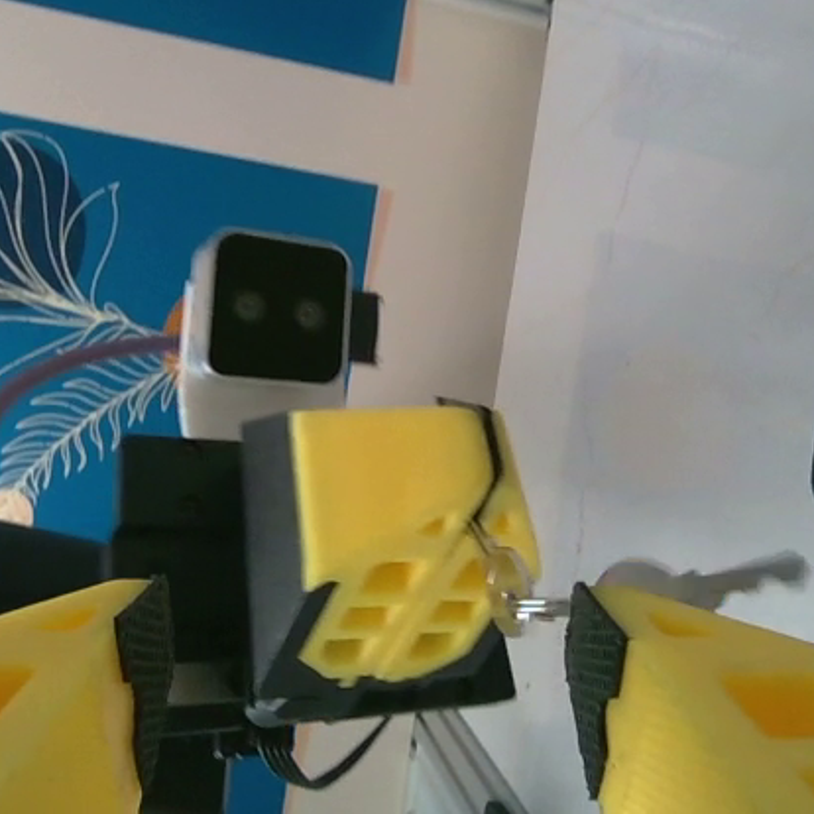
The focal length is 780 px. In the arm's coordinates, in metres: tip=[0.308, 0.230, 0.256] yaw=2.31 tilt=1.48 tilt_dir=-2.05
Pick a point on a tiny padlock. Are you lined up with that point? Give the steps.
Tiny padlock: at (502, 563)
Spot straight below the gripper: right of the picture
Offset right in the picture ≈ -0.033 m
Offset up in the picture ≈ 0.027 m
Picture right, in the arm's axes = (cos(yaw), sin(yaw)) = (cos(2.31), sin(2.31)) = (-0.674, 0.739)
Picture up, in the arm's axes = (-sin(yaw), cos(yaw)) = (-0.739, -0.674)
Move = offset right · picture right + offset up · picture up = -0.033 · (-0.674, 0.739) + 0.027 · (-0.739, -0.674) = (0.002, -0.043) m
Goal = tip + move = (0.308, 0.230) + (0.002, -0.043) = (0.310, 0.187) m
Length of the move = √(0.002² + (-0.043)²) = 0.043 m
Lined up (within 0.02 m)? 0.043 ≥ 0.02, so no
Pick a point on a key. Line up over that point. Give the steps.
Key: at (710, 573)
Spot straight below the gripper: right of the picture
Offset right in the picture ≈ -0.230 m
Offset up in the picture ≈ 0.142 m
Picture right, in the arm's axes = (cos(yaw), sin(yaw)) = (cos(2.31), sin(2.31)) = (-0.674, 0.739)
Picture up, in the arm's axes = (-sin(yaw), cos(yaw)) = (-0.739, -0.674)
Move = offset right · picture right + offset up · picture up = -0.230 · (-0.674, 0.739) + 0.142 · (-0.739, -0.674) = (0.050, -0.266) m
Goal = tip + move = (0.308, 0.230) + (0.050, -0.266) = (0.358, -0.036) m
Length of the move = √(0.050² + (-0.266)²) = 0.271 m
Lined up before the move (within 0.02 m)? 0.271 ≥ 0.02, so no
